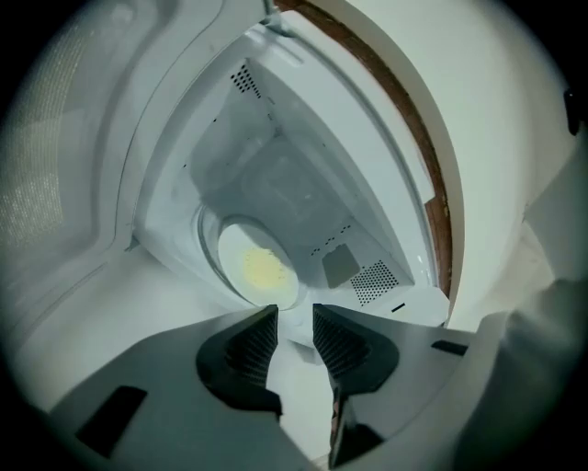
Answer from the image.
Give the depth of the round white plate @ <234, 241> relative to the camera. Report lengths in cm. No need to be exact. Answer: 20cm
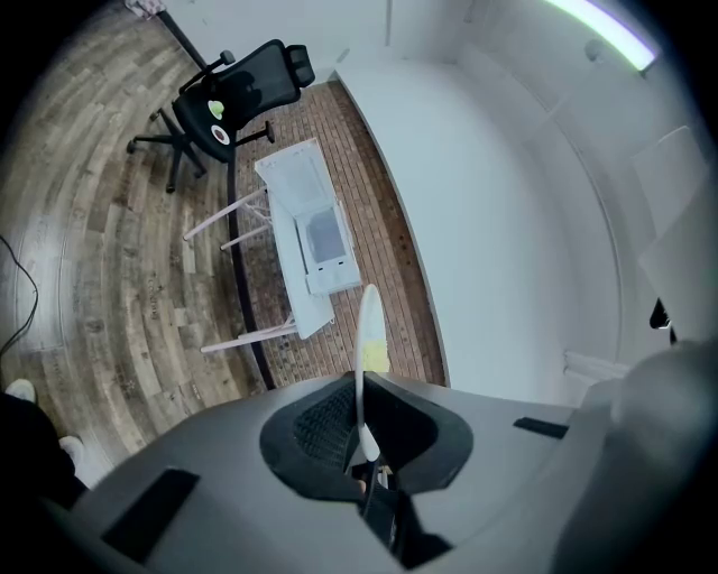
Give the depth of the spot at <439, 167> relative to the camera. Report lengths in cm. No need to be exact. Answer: 108cm
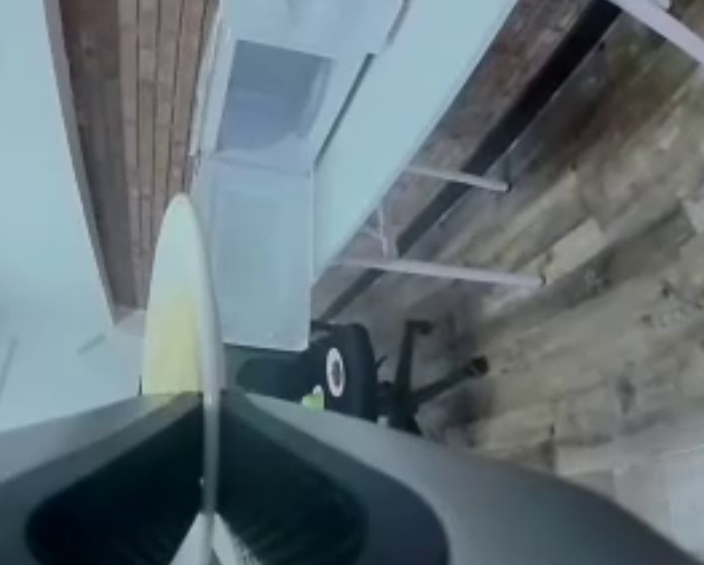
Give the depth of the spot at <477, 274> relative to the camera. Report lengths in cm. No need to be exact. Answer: 115cm
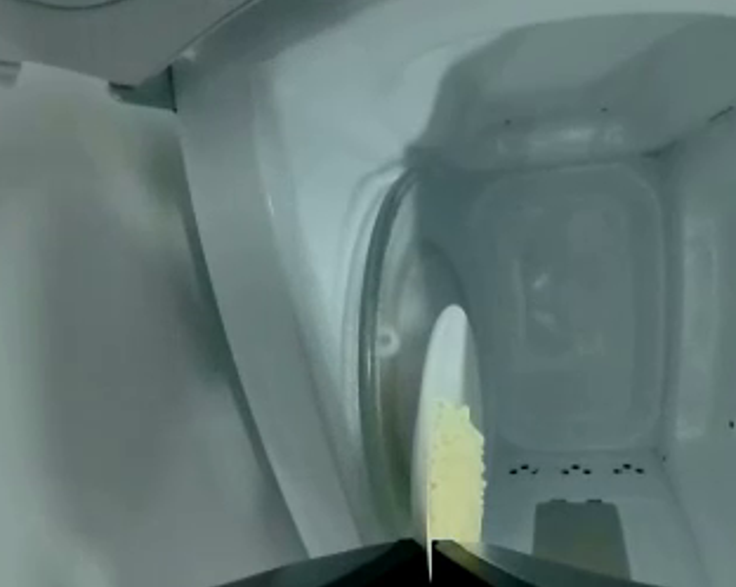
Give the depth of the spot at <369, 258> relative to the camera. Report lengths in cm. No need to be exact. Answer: 13cm
